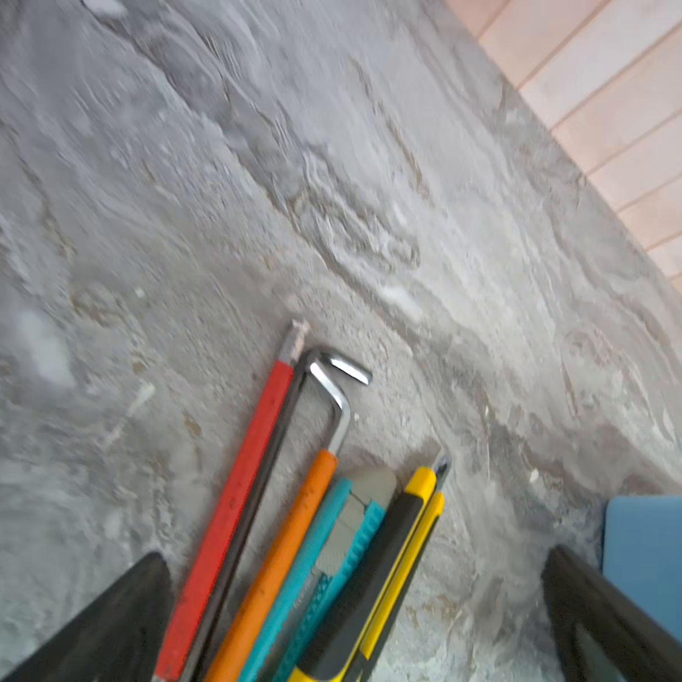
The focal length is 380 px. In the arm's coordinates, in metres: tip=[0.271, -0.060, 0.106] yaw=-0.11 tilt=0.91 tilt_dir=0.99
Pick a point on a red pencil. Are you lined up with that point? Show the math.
Red pencil: pixel (194, 598)
Going straight down, the gripper lands at: (245, 534)
Error right in the picture ≈ -0.019 m
Error up in the picture ≈ -0.021 m
Picture right, in the arm's axes = (cos(yaw), sin(yaw)) = (cos(-0.11), sin(-0.11)) = (0.994, -0.110)
Picture up, in the arm's axes = (-sin(yaw), cos(yaw)) = (0.110, 0.994)
Move = error right × picture right + error up × picture up = -0.019 × (0.994, -0.110) + (-0.021) × (0.110, 0.994) = (-0.021, -0.019) m
New position = tip + move = (0.271, -0.060) + (-0.021, -0.019) = (0.250, -0.079) m
Length of the move = √((-0.021)² + (-0.019)²) = 0.028 m
Lined up (within 0.02 m)? 0.028 ≥ 0.02, so no
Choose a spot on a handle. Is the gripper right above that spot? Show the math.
Handle: pixel (273, 576)
Going straight down, the gripper lands at: (245, 534)
Error right in the picture ≈ 0.013 m
Error up in the picture ≈ -0.016 m
Picture right, in the arm's axes = (cos(yaw), sin(yaw)) = (cos(-0.11), sin(-0.11)) = (0.994, -0.110)
Picture up, in the arm's axes = (-sin(yaw), cos(yaw)) = (0.110, 0.994)
Move = error right × picture right + error up × picture up = 0.013 × (0.994, -0.110) + (-0.016) × (0.110, 0.994) = (0.011, -0.017) m
New position = tip + move = (0.271, -0.060) + (0.011, -0.017) = (0.282, -0.077) m
Length of the move = √(0.011² + (-0.017)²) = 0.02025 m
Lined up (within 0.02 m)? 0.02025 ≥ 0.02, so no
